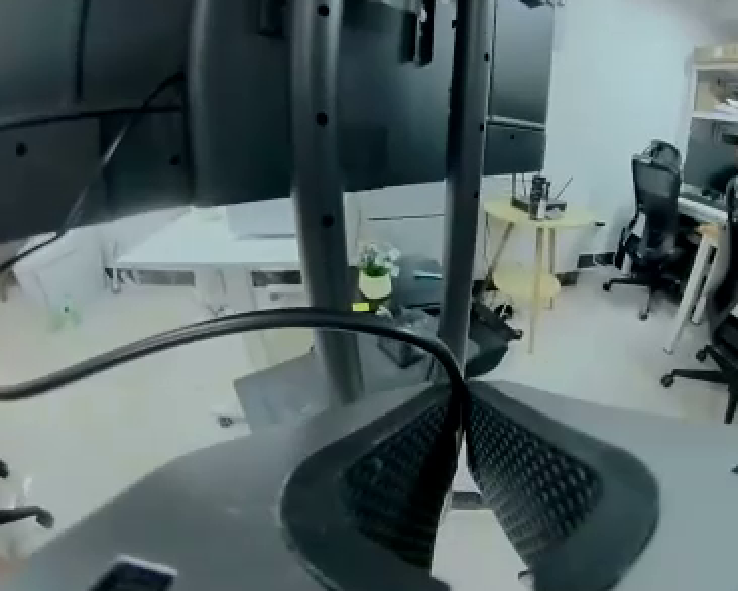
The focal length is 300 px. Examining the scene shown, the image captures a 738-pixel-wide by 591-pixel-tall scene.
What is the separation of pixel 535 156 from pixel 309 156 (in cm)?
59.5

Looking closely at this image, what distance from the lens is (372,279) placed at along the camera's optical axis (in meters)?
1.125

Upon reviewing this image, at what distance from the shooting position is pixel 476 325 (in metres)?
1.484

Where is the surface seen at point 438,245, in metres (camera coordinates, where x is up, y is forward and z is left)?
(0.237, 1.417, -0.326)

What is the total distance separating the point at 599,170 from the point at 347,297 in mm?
2243

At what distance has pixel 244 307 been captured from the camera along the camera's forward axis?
99.1cm

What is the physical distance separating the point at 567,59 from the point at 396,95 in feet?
6.005

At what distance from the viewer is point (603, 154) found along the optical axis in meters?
1.550

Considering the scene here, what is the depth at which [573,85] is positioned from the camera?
1299 millimetres

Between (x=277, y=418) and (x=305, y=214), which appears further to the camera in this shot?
(x=277, y=418)

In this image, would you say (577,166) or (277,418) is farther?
(577,166)

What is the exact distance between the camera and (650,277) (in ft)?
5.580

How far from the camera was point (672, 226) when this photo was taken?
1.259 meters

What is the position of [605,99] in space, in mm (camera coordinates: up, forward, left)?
(1287, 1336, -1544)

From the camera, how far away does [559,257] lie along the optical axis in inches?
75.87

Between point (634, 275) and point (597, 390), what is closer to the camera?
point (597, 390)

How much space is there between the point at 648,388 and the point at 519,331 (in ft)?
2.578

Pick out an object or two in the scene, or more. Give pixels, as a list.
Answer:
- thin black cable (128, 351)
